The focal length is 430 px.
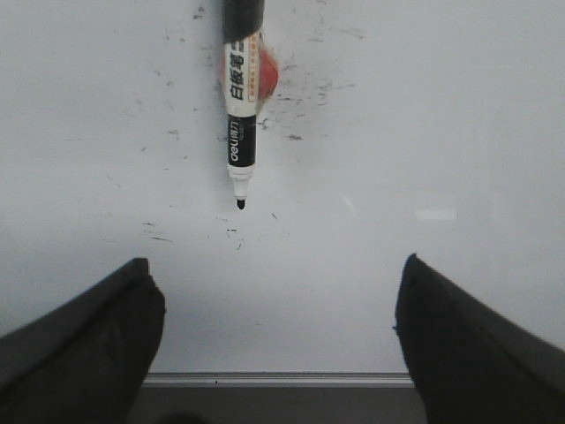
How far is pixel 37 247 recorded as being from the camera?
288mm

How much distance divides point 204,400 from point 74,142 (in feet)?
0.753

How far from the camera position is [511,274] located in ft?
0.983

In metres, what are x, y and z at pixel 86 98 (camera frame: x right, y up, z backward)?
(-0.105, 0.050, -0.233)

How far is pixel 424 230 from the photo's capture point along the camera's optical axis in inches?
10.96

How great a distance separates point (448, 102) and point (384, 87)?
0.036m

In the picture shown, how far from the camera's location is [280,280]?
0.990 feet

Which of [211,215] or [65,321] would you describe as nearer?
[65,321]

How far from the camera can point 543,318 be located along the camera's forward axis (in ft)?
1.060

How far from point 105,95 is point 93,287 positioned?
0.166 metres

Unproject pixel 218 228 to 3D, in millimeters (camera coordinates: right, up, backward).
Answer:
(-42, -23, -279)

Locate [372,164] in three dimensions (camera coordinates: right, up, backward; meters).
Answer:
(0.052, 0.016, -0.253)

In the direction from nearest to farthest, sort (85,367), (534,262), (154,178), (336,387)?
(85,367), (154,178), (534,262), (336,387)

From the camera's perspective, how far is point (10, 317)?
32.2cm

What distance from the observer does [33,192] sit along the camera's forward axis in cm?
26.5

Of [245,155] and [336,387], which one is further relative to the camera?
[336,387]

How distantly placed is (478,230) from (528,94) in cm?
9.1

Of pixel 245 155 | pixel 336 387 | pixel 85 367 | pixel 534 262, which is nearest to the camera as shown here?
pixel 85 367

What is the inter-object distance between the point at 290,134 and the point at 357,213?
6.8 cm

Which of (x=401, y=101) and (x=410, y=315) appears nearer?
(x=410, y=315)

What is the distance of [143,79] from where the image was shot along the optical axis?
22.8 centimetres

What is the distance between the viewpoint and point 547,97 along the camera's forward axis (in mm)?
231
